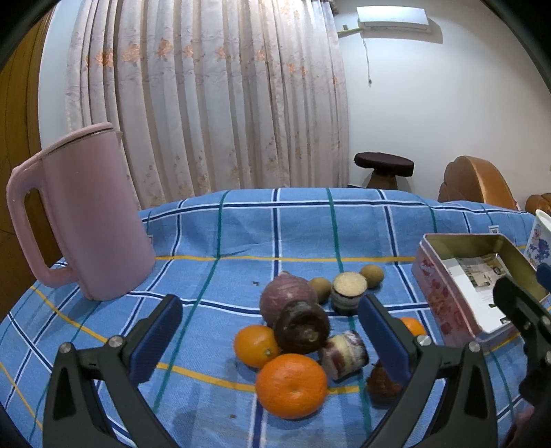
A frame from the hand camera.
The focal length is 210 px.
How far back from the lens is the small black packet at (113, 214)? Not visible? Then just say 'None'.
None
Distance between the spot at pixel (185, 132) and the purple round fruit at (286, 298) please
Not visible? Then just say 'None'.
96.3cm
